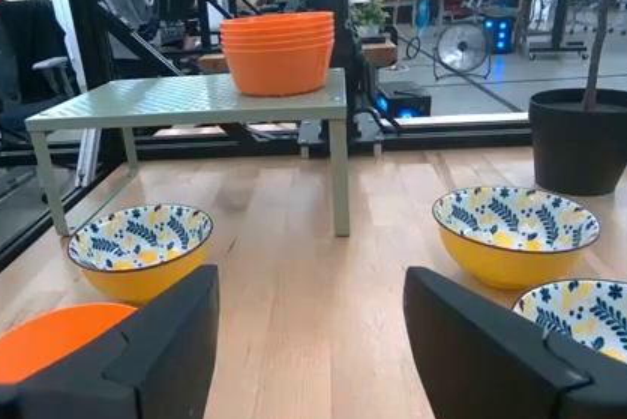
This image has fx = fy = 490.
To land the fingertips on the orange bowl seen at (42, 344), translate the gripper 6.3 in left, 5.5 in down and 7.1 in forward.
